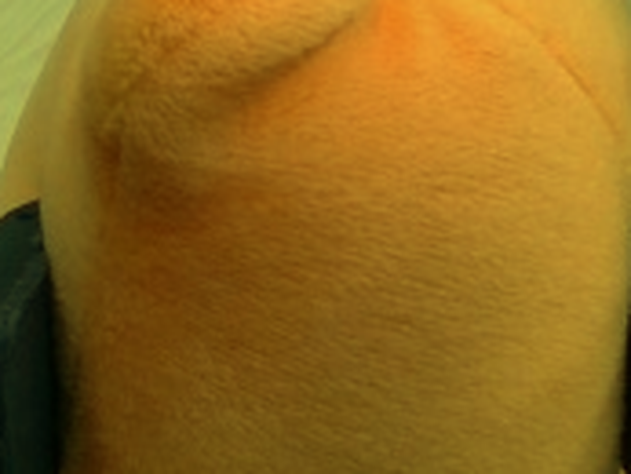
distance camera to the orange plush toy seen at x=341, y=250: 6.8 cm
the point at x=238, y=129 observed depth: 6.7 cm
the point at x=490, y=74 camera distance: 7.2 cm
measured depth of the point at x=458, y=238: 7.0 cm
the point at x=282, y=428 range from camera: 7.1 cm
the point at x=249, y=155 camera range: 6.8 cm
